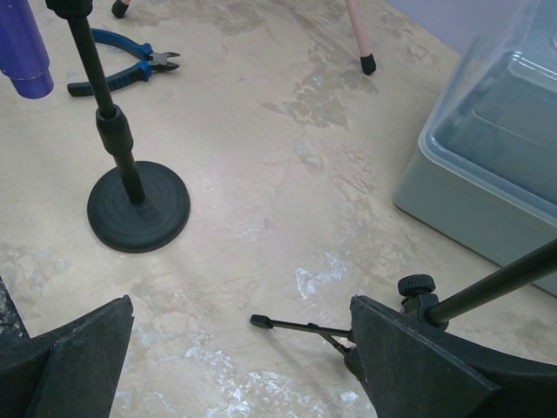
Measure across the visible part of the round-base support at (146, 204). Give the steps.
Actual size ≈ 10.8 cm
Edge pixels: (90, 221), (188, 193)
Size in the image = √((188 − 90)² + (221 − 193)²) = 102 px
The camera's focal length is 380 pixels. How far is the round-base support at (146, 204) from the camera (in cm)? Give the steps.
Depth = focal length × actual size ÷ size in the image = 380 × 10.8 ÷ 102 = 40.2 cm
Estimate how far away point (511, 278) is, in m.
0.16
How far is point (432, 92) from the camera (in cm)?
54.8
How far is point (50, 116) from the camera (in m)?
0.47
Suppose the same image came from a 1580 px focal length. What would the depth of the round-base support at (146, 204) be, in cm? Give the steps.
Depth = focal length × actual size ÷ size in the image = 1580 × 10.8 ÷ 102 = 167.3 cm
